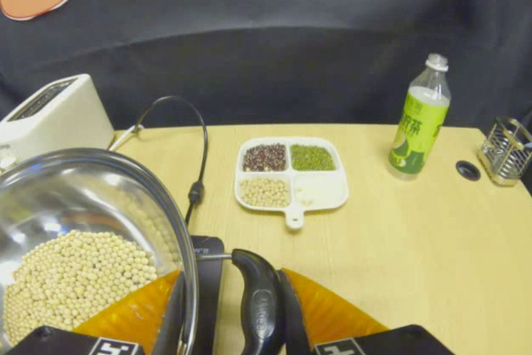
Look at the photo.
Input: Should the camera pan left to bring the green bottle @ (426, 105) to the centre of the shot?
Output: no
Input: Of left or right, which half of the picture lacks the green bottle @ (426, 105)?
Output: left
